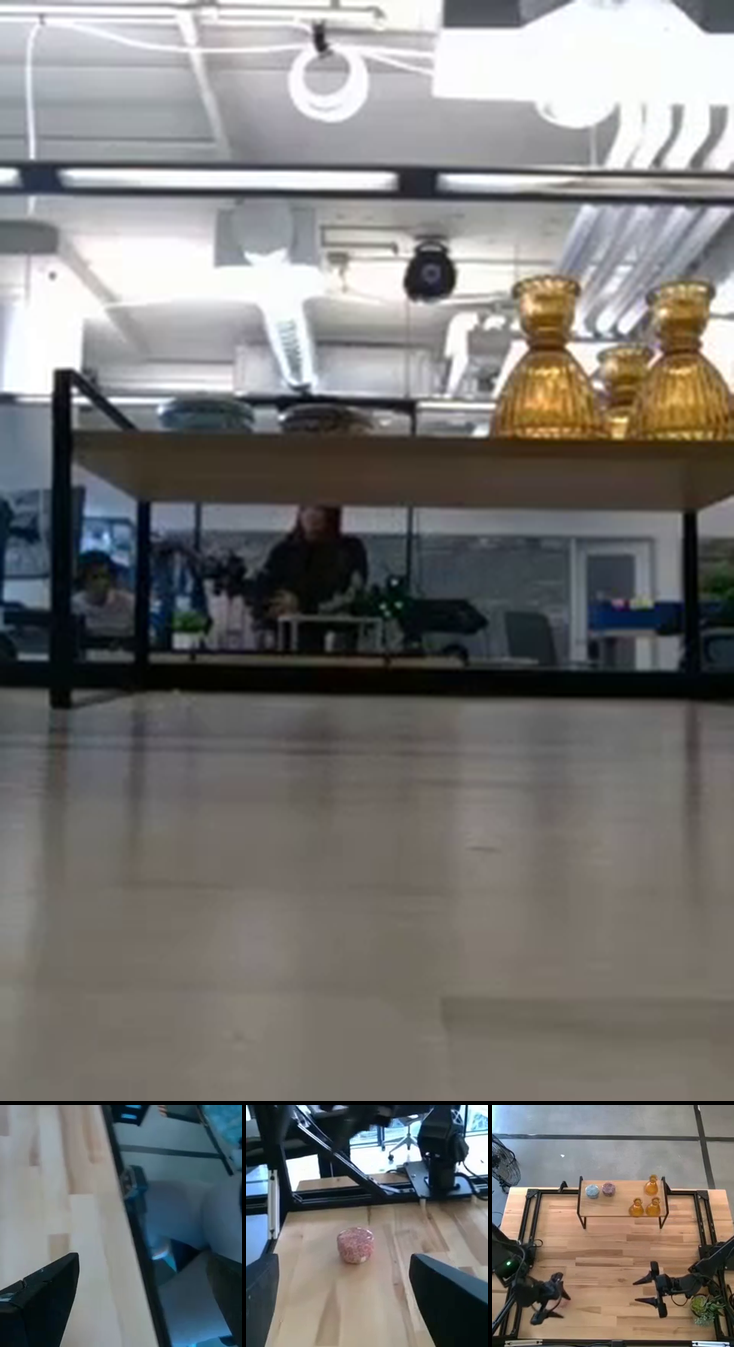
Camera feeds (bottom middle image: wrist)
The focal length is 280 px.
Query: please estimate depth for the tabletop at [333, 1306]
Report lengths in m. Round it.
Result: 0.40 m.
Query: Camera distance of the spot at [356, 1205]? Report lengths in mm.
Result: 645 mm.
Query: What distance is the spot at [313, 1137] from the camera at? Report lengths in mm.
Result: 565 mm.
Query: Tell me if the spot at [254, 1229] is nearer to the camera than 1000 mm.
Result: No.
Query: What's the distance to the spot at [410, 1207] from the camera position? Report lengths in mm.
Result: 630 mm.
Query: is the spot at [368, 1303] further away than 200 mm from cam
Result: Yes.
